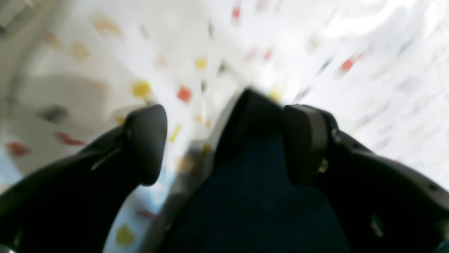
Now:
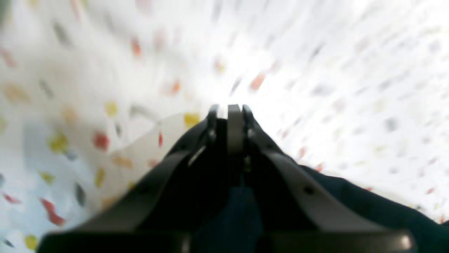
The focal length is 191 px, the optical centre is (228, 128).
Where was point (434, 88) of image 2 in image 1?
out of view
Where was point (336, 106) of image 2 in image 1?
[415, 108]
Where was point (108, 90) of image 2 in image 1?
[202, 42]
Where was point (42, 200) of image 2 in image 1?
hidden
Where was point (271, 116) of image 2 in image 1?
[351, 105]
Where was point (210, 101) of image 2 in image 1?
[297, 76]
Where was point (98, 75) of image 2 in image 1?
[195, 24]
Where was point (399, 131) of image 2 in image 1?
out of view
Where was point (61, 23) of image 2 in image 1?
out of view
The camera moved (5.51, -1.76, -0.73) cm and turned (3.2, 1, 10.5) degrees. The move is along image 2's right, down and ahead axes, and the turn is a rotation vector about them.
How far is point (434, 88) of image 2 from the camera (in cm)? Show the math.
In image 1: out of view, so can't triangulate
Estimated depth ≈ 20.4 cm
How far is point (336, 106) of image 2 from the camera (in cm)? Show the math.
In image 1: (415, 108)
Lens distortion: small
With the camera's turn undone = (415, 108) rotated by (-3.2, -1, -10.5) degrees = (401, 86)
Shift in x = 401 - 336 = 65 px
Pixels from centre = 401 - 228 = 173 px
Depth = (focal length × move right - pixels from centre × move ahead) / shift = (191 × 5.51 - 173 × (-0.73)) / 65 = (1052.41 - (-126.29)) / 65 = 1178.7 / 65 = 18.1 cm
